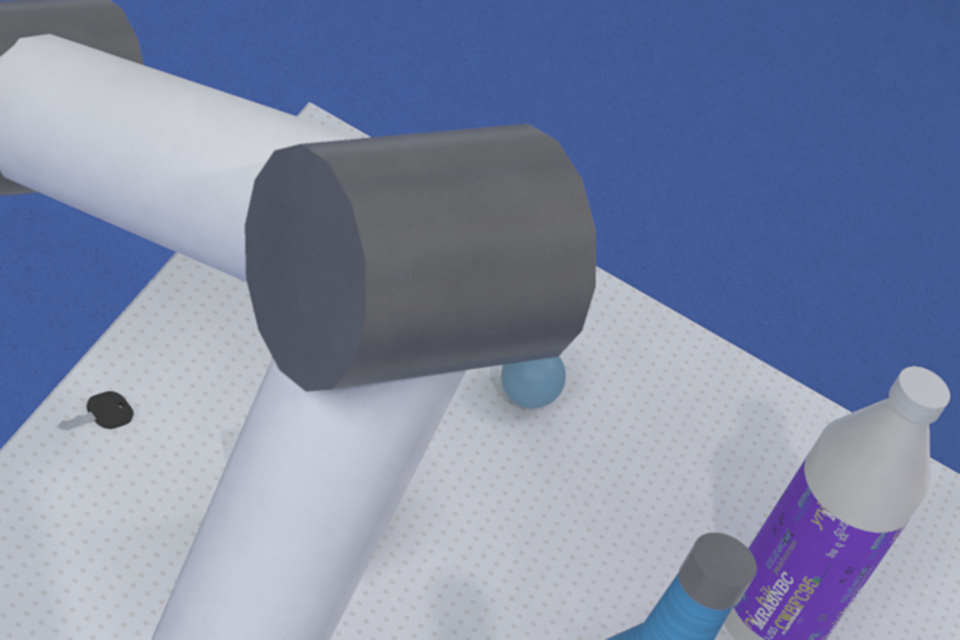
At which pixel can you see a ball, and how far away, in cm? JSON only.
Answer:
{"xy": [534, 381], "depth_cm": 162.5}

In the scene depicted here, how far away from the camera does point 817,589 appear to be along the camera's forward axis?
60.19 inches

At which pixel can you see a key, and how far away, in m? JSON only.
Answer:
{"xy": [103, 412], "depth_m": 1.530}

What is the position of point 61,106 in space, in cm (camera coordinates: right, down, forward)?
(-16.7, -8.5, 107.6)

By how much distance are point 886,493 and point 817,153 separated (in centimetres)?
194.0

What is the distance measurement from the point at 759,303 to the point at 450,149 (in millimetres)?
2255

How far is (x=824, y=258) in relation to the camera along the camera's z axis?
3240 mm

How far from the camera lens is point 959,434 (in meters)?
3.099

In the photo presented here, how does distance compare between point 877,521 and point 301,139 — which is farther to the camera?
point 877,521

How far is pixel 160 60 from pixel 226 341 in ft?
4.993

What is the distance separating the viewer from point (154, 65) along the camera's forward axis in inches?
120.92

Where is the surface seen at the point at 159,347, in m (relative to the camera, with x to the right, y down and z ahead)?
(-0.188, 0.016, 1.584)

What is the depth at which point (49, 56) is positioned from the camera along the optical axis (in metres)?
1.111

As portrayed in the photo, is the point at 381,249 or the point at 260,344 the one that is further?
the point at 260,344

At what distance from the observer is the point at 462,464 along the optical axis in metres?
1.601

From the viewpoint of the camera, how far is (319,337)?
90.3 cm

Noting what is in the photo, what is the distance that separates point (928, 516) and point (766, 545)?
0.205m

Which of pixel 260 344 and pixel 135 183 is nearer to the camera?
pixel 135 183

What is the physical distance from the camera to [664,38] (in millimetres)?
3443
